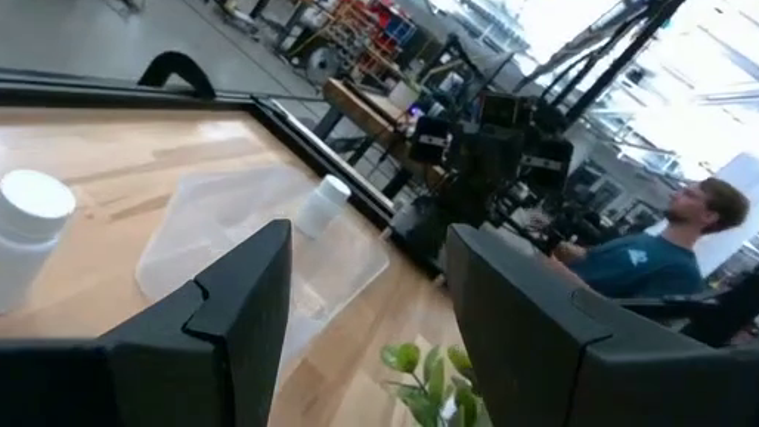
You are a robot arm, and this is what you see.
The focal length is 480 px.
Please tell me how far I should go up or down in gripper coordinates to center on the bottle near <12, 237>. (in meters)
Down 0.057 m

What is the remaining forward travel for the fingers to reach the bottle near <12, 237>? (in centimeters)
~10.9 cm

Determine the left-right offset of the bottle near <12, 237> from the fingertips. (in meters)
Left 0.167 m

